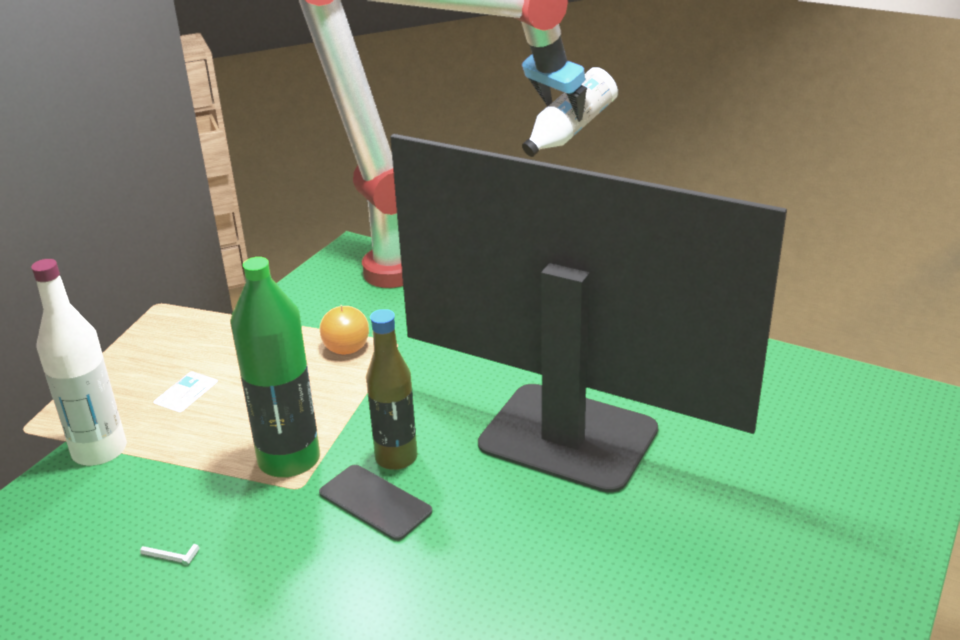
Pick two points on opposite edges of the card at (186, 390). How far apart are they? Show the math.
Physical size ≈ 7.9 cm
Edges: (166, 407), (205, 376)
Apparent size = √((205 - 166)² + (407 - 376)²) = 50 px
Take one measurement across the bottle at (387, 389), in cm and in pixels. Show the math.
Physical size ≈ 5.9 cm
Edges: (367, 391), (411, 387)
Apparent size = √((411 - 367)² + (391 - 387)²) = 44 px
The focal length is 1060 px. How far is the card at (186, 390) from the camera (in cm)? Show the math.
Distance = focal length × physical size / apparent size = 1060 × 7.9 / 50 = 167.5 cm
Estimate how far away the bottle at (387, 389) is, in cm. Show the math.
Distance = focal length × physical size / apparent size = 1060 × 5.9 / 44 = 142.1 cm
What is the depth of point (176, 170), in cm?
207.7
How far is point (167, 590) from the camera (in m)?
1.27
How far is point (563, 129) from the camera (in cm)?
187.1
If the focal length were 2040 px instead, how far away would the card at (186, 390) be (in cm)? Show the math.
Distance = focal length × physical size / apparent size = 2040 × 7.9 / 50 = 322.3 cm
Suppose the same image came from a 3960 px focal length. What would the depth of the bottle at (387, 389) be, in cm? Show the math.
Distance = focal length × physical size / apparent size = 3960 × 5.9 / 44 = 531.0 cm
